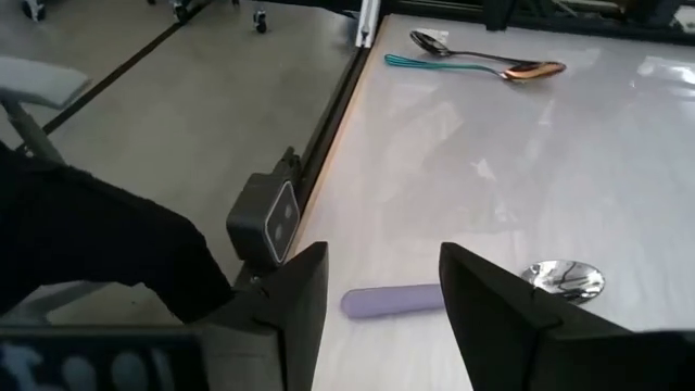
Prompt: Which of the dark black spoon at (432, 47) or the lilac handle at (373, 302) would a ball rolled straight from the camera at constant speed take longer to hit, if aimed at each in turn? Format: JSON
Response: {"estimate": "the dark black spoon"}

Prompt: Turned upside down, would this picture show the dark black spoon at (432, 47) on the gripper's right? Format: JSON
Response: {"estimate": "no"}

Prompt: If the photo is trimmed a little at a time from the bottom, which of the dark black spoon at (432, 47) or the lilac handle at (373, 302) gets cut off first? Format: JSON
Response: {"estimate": "the lilac handle"}

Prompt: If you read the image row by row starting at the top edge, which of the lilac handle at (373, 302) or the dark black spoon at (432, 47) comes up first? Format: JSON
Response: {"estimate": "the dark black spoon"}

